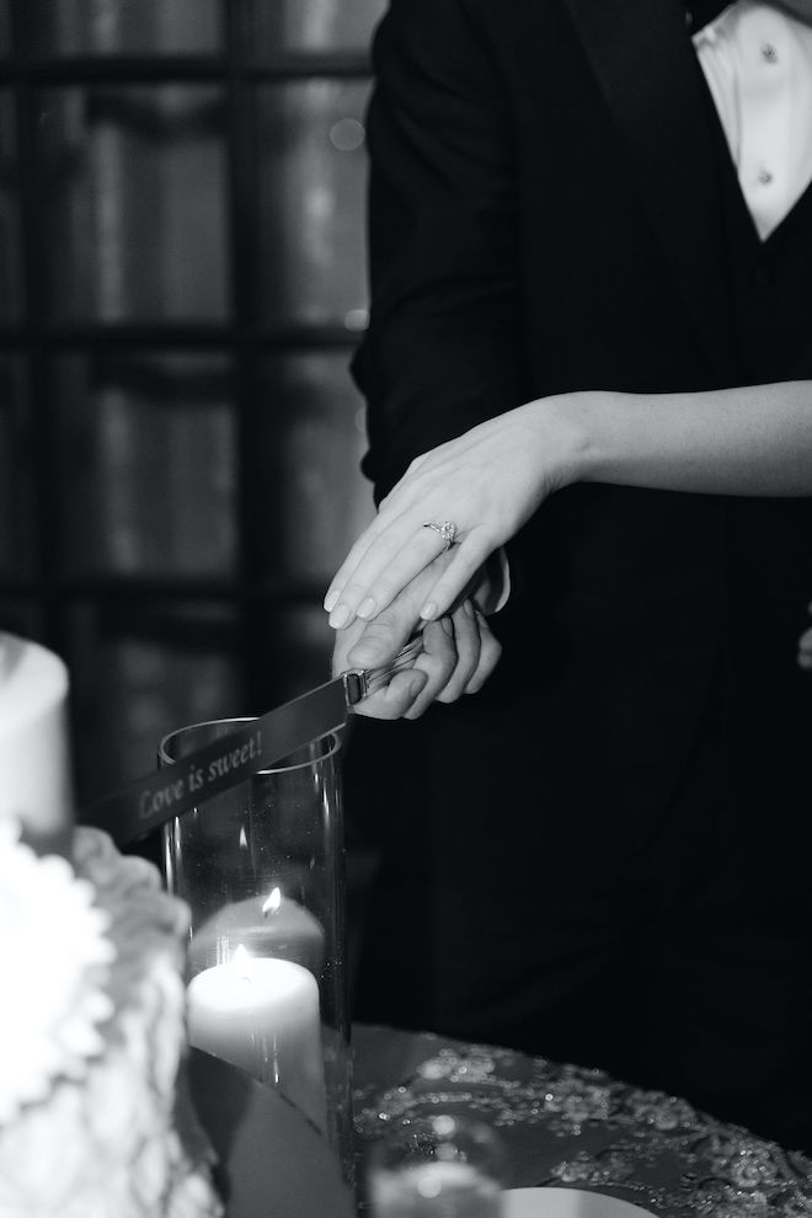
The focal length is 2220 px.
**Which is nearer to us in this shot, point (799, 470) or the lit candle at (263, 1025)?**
lit candle at (263, 1025)

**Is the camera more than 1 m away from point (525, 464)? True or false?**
True.

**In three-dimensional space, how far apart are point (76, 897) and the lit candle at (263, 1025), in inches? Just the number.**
11.2

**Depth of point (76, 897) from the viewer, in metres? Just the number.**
0.976

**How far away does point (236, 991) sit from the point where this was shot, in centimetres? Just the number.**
123.6

